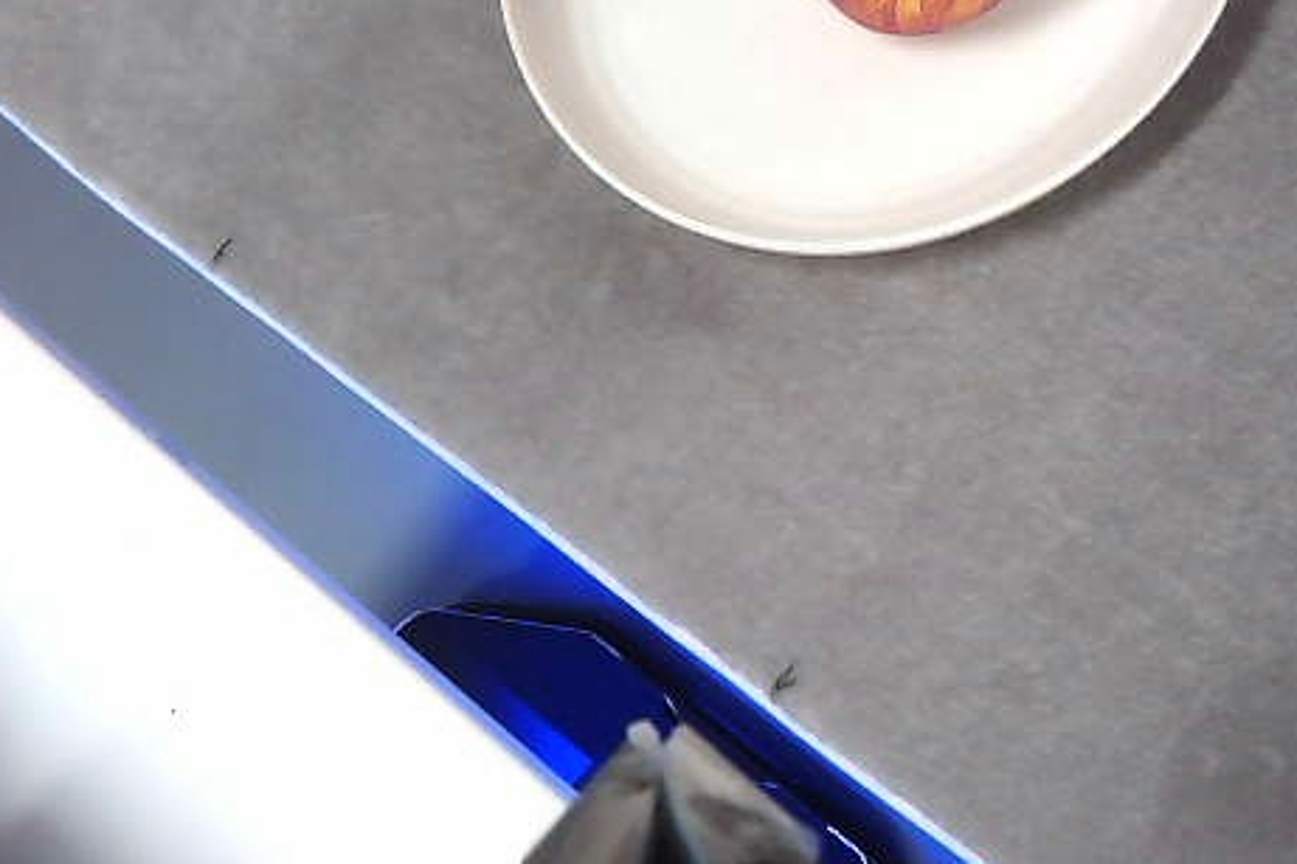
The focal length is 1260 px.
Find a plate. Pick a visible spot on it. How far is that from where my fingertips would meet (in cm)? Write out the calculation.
Where the fingertips would meet: at (662, 769), depth ≈ 13.4 cm
Plate: at (682, 49), depth ≈ 36.7 cm
Ahead = object depth − fingertip depth = 36.7 − 13.4 = 23.3 cm
Right of the fingertips ≈ 0.5 cm
Down from the fingertips ≈ -16.3 cm
Total distance = √(ahead² + right² + down²) = √(23.3² + 0.5² + (-16.3)²) = 28.4 cm
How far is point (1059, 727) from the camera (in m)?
0.31
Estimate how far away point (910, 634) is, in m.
0.32
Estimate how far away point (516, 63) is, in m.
0.38
